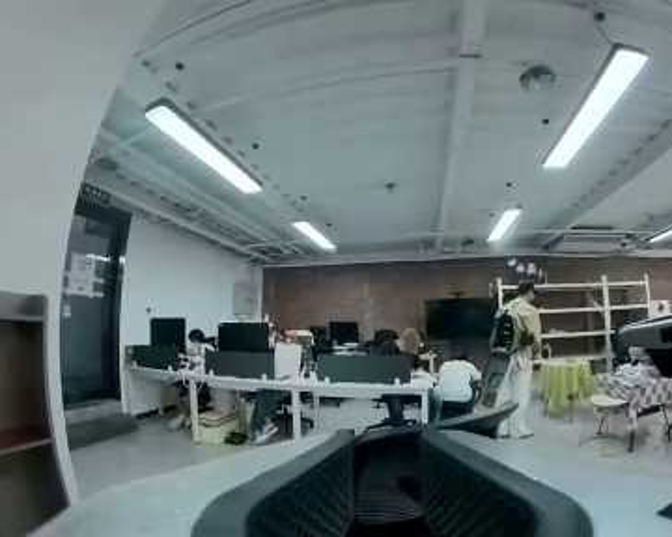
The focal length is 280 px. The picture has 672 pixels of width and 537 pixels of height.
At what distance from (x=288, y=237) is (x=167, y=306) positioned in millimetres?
2194

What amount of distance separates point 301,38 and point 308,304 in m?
4.387

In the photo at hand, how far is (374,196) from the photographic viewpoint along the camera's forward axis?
3.562m

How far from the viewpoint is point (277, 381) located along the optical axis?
2.464 meters

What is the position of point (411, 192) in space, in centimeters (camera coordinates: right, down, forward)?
(92.5, -96.3, 340.8)

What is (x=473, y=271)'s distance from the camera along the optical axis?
181.35 inches

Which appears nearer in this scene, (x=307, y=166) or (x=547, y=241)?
(x=307, y=166)

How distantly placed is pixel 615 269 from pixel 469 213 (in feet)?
10.846

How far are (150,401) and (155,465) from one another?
1.513 metres

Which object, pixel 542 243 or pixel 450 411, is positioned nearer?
pixel 450 411

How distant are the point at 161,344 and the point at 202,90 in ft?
8.910

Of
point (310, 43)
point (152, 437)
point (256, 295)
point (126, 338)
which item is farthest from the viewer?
point (256, 295)

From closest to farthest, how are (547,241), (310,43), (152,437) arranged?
(310,43), (152,437), (547,241)

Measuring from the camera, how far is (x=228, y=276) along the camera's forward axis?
5188mm

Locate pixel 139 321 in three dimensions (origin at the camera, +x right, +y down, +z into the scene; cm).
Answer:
(-264.4, 65.4, 344.9)

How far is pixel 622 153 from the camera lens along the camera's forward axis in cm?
191.0

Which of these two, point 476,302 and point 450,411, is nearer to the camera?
point 450,411

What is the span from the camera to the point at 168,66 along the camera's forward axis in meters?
1.612

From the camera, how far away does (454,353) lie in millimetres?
4443

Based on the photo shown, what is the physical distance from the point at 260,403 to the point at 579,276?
5507 mm

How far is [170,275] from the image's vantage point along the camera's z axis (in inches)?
158.70

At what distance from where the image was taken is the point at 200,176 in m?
3.028

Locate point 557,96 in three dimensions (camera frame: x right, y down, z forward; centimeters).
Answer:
(157.4, -134.8, 155.1)
